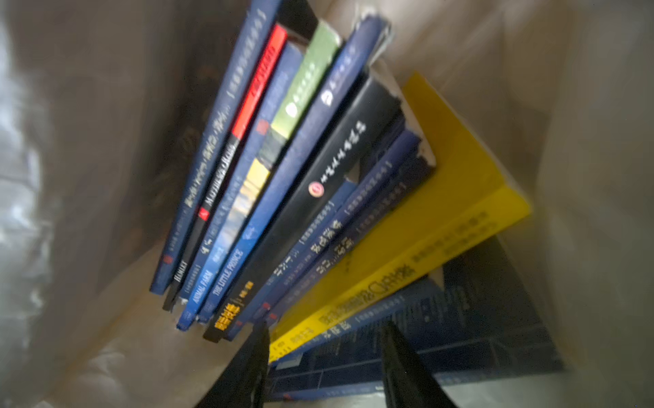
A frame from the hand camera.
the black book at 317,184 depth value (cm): 9.4
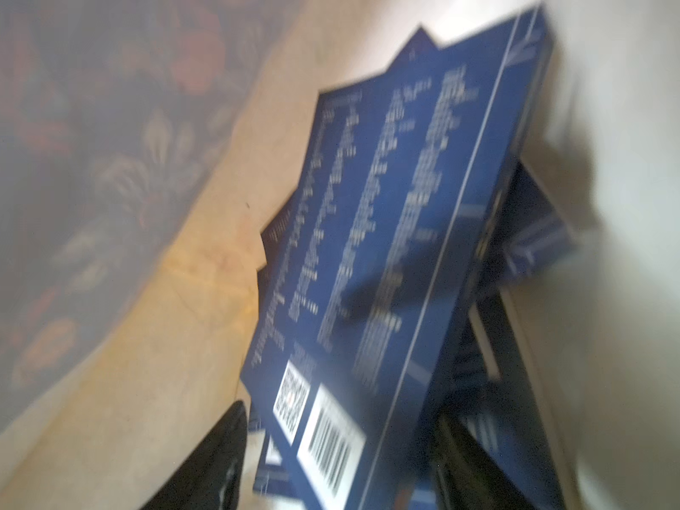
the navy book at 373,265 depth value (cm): 10.8
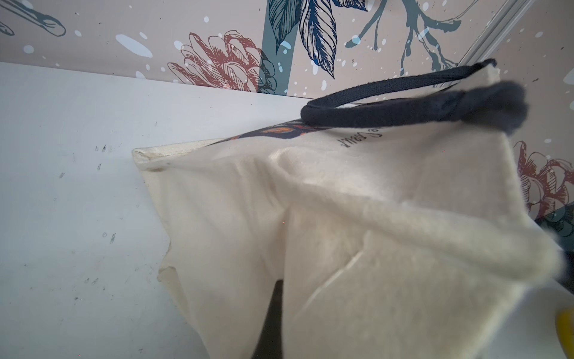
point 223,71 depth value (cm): 52.3
